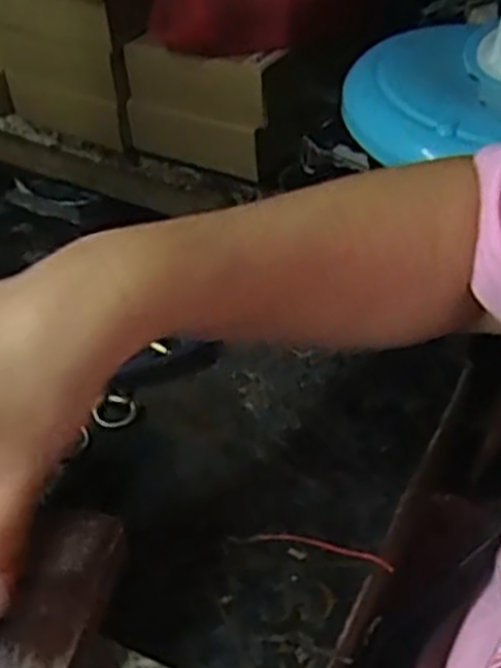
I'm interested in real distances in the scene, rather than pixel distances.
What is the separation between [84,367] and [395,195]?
15.6 cm

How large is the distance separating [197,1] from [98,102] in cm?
25.6

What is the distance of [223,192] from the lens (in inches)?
42.21

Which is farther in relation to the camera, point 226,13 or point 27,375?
point 226,13

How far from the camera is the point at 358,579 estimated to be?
358 mm

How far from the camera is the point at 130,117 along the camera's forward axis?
105.0cm

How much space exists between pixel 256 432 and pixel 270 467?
0.95 inches

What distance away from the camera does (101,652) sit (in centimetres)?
31.9

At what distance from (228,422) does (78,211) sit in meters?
0.811

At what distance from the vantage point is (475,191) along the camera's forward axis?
0.359m

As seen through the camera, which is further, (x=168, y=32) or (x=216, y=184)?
(x=216, y=184)

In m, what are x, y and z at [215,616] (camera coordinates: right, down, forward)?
(-0.015, 0.123, 0.349)

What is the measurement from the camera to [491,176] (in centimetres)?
36.0

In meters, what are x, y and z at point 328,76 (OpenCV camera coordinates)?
(0.096, -0.317, 1.015)

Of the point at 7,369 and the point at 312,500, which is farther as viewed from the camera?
the point at 312,500

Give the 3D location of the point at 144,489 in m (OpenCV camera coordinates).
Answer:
(-0.051, 0.076, 0.394)

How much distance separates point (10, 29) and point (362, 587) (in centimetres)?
92.4

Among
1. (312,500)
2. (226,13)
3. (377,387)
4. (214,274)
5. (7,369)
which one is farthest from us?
(226,13)

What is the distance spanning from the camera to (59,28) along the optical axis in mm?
1010

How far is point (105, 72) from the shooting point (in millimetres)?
1040

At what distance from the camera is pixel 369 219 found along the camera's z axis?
1.121ft

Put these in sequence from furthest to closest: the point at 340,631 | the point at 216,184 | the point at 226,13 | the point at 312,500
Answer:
the point at 216,184, the point at 226,13, the point at 312,500, the point at 340,631
